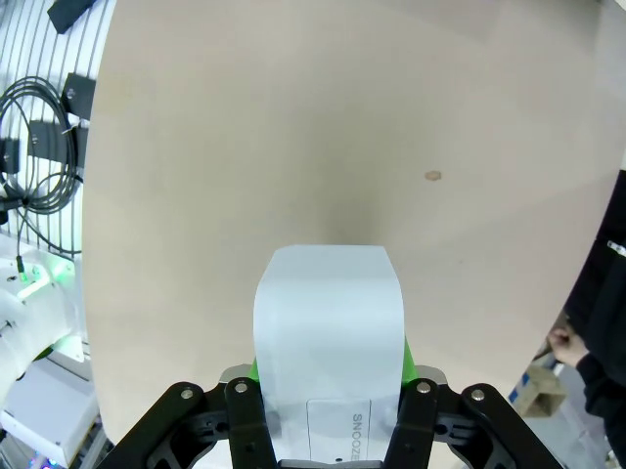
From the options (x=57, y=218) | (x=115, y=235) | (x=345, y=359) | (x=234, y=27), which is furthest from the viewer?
(x=57, y=218)

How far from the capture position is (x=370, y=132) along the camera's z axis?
0.31m

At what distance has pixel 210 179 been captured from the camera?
1.089 feet

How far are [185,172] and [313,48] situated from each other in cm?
17.0

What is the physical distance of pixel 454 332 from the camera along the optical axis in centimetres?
39.0

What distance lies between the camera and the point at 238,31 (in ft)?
0.93

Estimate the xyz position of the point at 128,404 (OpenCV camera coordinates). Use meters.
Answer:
(-0.281, 0.247, 0.448)

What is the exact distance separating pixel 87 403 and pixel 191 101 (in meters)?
1.86

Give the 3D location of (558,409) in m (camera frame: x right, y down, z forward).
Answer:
(1.432, 0.984, 1.548)

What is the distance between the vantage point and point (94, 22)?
0.39 metres

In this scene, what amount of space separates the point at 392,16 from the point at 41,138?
538 millimetres

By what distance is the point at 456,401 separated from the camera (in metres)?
0.10

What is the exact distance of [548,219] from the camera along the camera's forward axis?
338 mm

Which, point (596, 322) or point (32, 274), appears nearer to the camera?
point (596, 322)

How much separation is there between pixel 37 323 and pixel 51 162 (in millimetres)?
271

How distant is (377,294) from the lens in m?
0.10

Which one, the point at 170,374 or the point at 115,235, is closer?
the point at 115,235

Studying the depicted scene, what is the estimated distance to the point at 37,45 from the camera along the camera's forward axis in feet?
1.29

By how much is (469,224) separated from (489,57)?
172 mm

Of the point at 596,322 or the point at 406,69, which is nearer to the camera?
the point at 406,69

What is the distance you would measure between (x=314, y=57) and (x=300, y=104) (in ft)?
0.15

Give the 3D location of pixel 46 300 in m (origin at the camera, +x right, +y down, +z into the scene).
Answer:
(-0.473, 0.104, 0.495)

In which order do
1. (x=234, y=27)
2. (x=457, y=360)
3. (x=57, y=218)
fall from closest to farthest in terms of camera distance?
(x=234, y=27) → (x=457, y=360) → (x=57, y=218)
